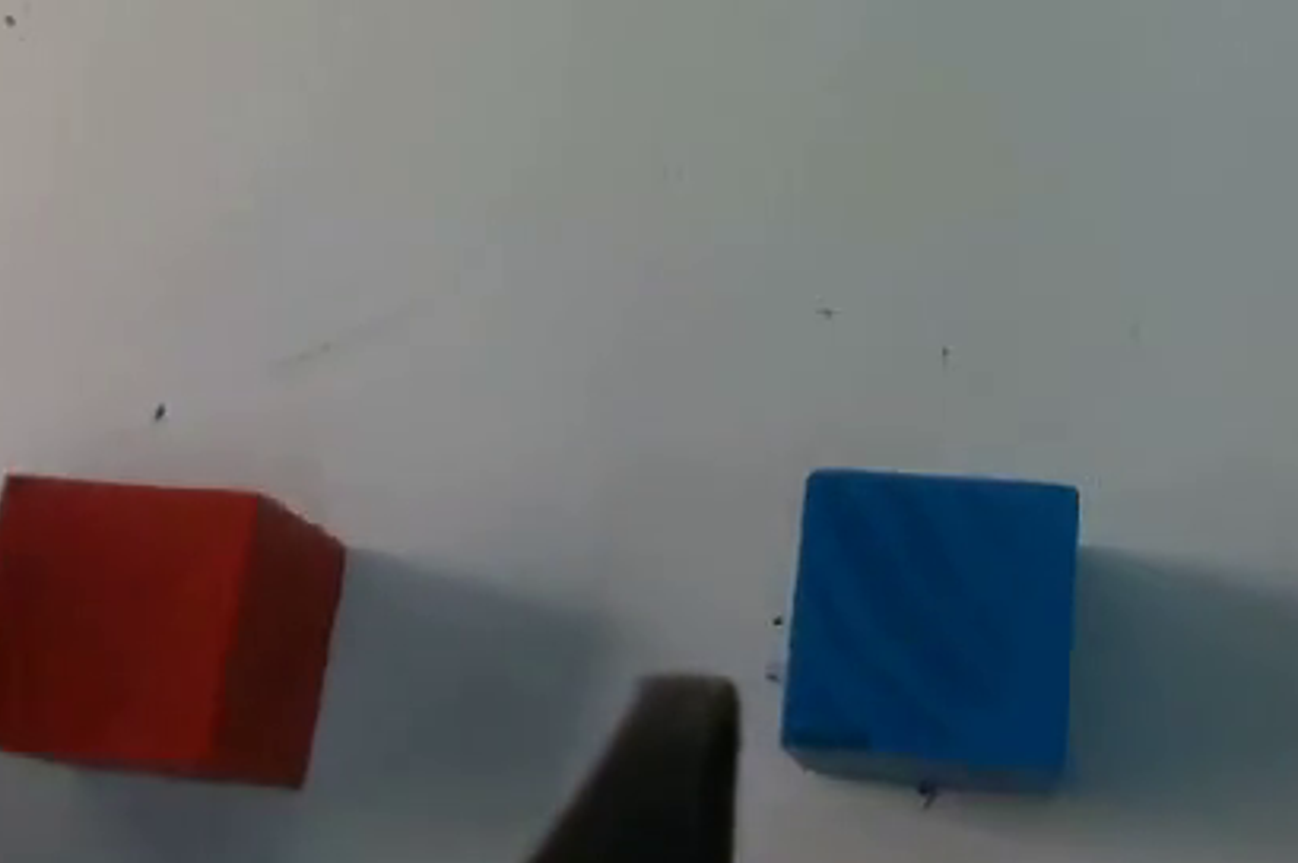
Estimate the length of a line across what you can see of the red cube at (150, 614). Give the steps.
True size ≈ 5.0 cm
Opposite edges: (123, 768), (174, 487)
Size in pixels = √((174 - 123)² + (768 - 487)²) = 286 px
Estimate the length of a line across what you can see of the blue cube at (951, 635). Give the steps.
True size ≈ 4.9 cm
Opposite edges: (788, 625), (1073, 643)
Size in pixels = √((1073 - 788)² + (643 - 625)²) = 286 px
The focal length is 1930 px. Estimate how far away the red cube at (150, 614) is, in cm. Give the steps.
Distance from the camera = focal length × true size / size in pixels = 1930 × 5.0 / 286 = 33.7 cm
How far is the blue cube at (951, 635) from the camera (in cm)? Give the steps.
Distance from the camera = focal length × true size / size in pixels = 1930 × 4.9 / 286 = 33.1 cm
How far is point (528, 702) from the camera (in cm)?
38.7
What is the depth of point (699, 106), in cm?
43.0
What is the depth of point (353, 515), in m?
0.405
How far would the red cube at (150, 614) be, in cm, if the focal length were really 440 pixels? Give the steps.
Distance from the camera = focal length × true size / size in pixels = 440 × 5.0 / 286 = 7.7 cm
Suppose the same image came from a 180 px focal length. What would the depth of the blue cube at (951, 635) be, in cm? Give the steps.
Distance from the camera = focal length × true size / size in pixels = 180 × 4.9 / 286 = 3.1 cm
